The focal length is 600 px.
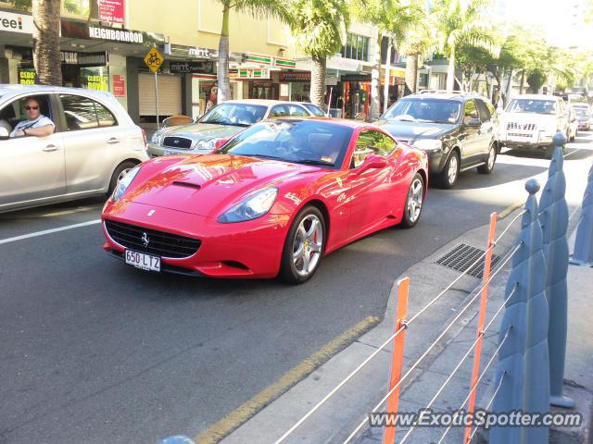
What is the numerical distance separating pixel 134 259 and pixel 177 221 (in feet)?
1.71

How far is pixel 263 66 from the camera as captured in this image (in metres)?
28.0

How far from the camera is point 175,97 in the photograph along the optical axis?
30422 millimetres

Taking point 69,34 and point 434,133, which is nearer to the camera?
point 434,133

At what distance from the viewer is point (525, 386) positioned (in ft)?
8.22

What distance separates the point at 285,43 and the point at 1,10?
19340 mm

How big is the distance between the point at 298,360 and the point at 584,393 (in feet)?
5.81

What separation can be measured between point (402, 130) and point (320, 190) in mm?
6445

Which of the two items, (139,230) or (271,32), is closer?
(139,230)

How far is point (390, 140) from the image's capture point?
7.75 meters

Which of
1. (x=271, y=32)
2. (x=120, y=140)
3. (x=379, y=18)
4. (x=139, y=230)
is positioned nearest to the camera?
(x=139, y=230)

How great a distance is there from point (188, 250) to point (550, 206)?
2828 millimetres

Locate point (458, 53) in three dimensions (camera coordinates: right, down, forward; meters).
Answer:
(12.41, -12.98, 46.12)

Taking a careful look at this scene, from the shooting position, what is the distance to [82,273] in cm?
563

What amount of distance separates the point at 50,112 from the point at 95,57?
15166mm

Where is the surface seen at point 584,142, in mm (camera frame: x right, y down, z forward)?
(12519, -3447, 26156)

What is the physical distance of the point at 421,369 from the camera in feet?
13.0

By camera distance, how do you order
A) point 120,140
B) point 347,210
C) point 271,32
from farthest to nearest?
point 271,32, point 120,140, point 347,210

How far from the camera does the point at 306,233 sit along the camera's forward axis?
5.55 m

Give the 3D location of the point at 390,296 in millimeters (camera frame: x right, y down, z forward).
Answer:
(868, 688, 5547)

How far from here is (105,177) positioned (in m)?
8.40

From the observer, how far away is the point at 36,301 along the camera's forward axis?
489 cm
